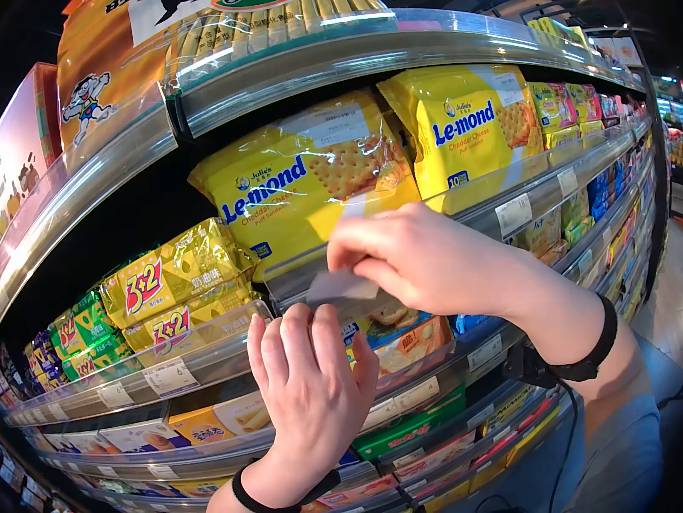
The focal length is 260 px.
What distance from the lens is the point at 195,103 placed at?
0.15m

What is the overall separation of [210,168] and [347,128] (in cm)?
15.2

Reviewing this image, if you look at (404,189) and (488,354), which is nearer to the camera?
(404,189)

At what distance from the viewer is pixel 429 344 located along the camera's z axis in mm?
314

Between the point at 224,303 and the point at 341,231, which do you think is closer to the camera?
the point at 341,231

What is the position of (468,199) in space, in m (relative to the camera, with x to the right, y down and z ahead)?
(0.136, -0.061, 0.253)

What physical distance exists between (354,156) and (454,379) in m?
0.36

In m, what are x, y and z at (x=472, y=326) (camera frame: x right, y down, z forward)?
(0.183, 0.096, 0.324)

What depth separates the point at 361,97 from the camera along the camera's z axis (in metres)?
0.24

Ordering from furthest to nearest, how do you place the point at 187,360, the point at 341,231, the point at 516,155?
the point at 516,155
the point at 187,360
the point at 341,231

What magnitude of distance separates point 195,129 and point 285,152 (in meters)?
0.11

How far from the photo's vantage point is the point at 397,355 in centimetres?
30.5

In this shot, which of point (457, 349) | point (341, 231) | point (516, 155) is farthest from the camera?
point (457, 349)

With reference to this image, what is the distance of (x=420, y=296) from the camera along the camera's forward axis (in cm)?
15.3

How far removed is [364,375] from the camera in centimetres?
19.4

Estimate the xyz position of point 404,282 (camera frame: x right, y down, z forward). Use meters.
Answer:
(0.039, 0.016, 0.161)

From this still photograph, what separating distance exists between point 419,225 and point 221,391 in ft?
1.01

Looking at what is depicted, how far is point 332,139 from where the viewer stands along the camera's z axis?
0.829ft

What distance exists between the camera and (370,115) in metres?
0.25

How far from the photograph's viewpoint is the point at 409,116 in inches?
9.18

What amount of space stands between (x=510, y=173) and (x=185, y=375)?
43.6cm

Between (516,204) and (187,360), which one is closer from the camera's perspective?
(187,360)

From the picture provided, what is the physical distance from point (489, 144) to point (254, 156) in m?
0.26
